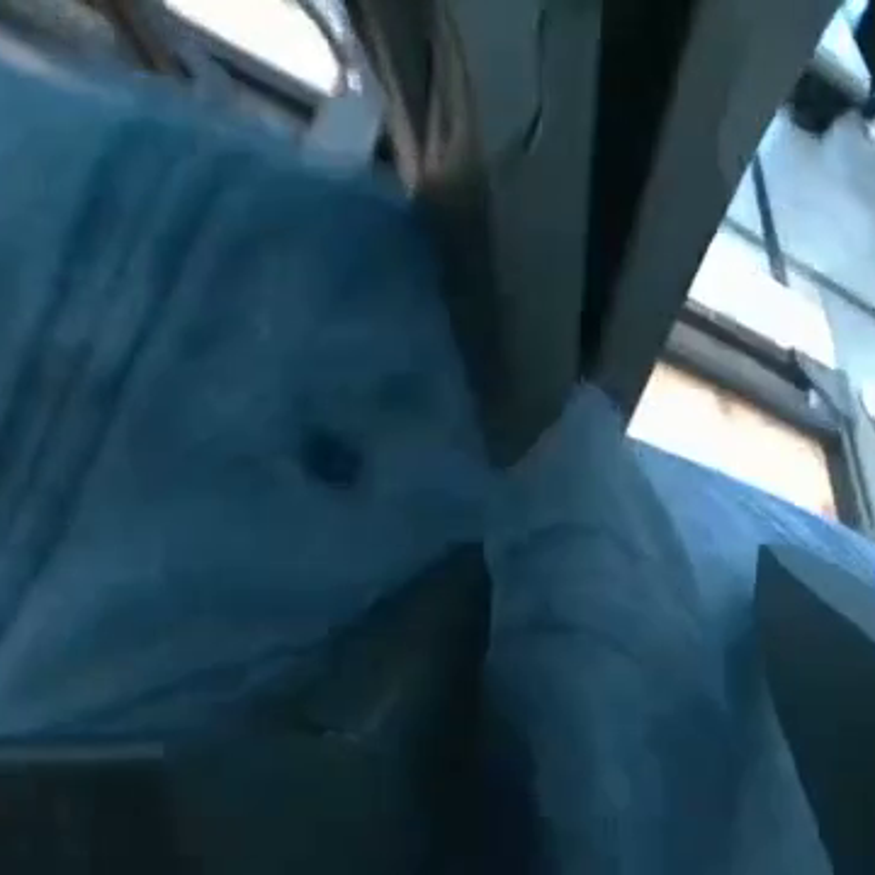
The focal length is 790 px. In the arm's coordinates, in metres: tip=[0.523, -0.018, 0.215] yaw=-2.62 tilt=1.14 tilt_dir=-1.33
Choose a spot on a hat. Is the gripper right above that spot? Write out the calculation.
Hat: at (103, 416)
Spot straight below the gripper: (629, 576)
Offset right in the image ≈ -0.068 m
Offset up in the image ≈ 0.006 m
Image right, in the arm's axes = (cos(yaw), sin(yaw)) = (cos(-2.62), sin(-2.62)) = (-0.867, -0.498)
Image up, in the arm's axes = (-sin(yaw), cos(yaw)) = (0.498, -0.867)
Move = offset right · image right + offset up · image up = -0.068 · (-0.867, -0.498) + 0.006 · (0.498, -0.867) = (0.062, 0.029) m
New position = tip + move = (0.523, -0.018) + (0.062, 0.029) = (0.585, 0.011) m
Distance to move = √(0.062² + 0.029²) = 0.068 m
Lined up (within 0.02 m)? 0.068 ≥ 0.02, so no
